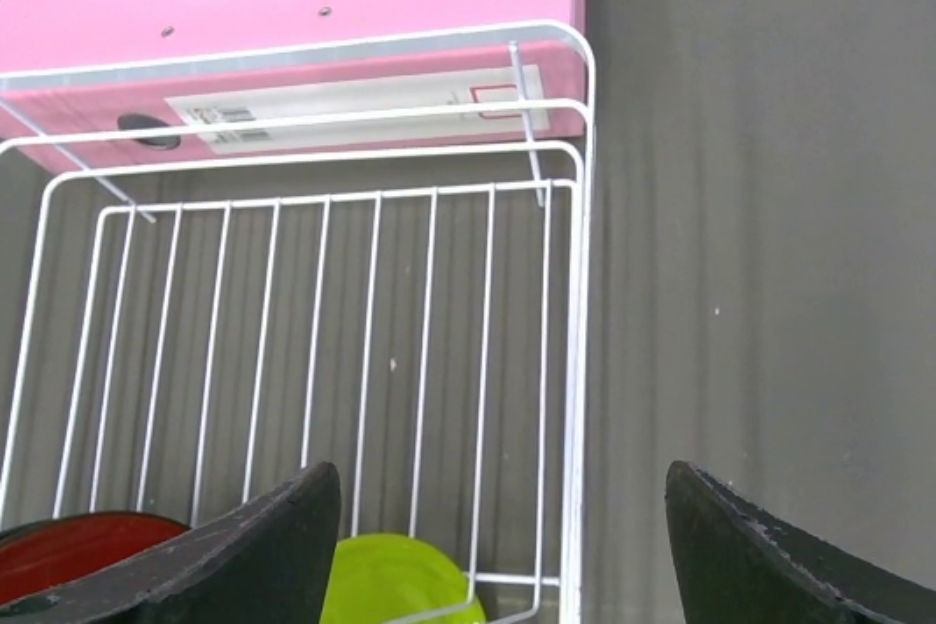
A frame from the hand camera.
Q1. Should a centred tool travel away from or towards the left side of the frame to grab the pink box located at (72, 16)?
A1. towards

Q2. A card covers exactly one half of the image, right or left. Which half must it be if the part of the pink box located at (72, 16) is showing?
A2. right

